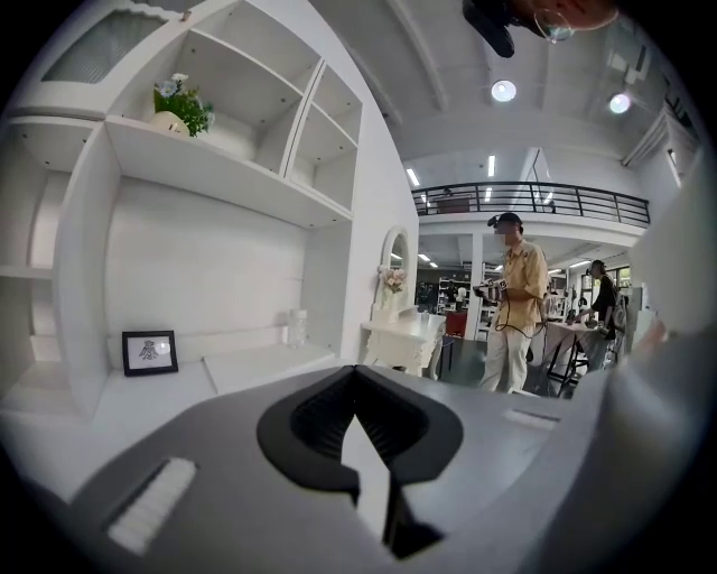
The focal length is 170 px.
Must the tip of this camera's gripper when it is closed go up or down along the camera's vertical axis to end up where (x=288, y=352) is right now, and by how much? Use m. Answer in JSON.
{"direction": "down", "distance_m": 0.181}

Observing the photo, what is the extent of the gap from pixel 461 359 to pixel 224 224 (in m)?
3.230

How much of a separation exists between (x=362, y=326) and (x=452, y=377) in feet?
5.271

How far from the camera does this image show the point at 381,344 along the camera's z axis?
1.106 meters

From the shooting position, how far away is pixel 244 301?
525 mm

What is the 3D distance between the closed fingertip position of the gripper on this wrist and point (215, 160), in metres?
0.442

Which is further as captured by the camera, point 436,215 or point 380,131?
point 436,215

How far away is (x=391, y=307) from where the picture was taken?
1253mm

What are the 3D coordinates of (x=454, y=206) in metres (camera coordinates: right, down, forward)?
(2.480, -1.966, 3.639)

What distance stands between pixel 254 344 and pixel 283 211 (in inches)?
19.02

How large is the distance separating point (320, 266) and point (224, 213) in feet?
1.278

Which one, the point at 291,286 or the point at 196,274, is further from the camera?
the point at 291,286

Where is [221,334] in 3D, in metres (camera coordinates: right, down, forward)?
(-0.428, 0.158, 0.453)

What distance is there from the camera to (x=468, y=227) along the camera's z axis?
333.7 cm

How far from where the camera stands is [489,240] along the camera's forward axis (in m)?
3.591

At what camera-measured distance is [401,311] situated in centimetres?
138.2

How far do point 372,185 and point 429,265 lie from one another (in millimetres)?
4447

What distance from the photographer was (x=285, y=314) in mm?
668

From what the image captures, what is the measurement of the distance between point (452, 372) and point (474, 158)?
5.953m

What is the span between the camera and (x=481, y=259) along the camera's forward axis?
318.9cm

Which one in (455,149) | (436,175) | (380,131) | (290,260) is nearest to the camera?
(290,260)

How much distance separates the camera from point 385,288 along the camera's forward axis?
129.6 cm

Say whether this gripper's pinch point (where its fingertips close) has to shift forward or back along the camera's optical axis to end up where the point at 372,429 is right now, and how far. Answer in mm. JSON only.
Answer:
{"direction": "back", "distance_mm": 26}

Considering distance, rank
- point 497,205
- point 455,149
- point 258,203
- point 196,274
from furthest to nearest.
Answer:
point 455,149
point 497,205
point 258,203
point 196,274

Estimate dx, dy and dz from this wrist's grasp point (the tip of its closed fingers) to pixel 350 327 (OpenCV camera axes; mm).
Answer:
(-36, 217, 955)

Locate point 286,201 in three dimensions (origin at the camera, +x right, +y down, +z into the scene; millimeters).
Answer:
(-201, -250, 450)

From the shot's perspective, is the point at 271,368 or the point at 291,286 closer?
the point at 271,368
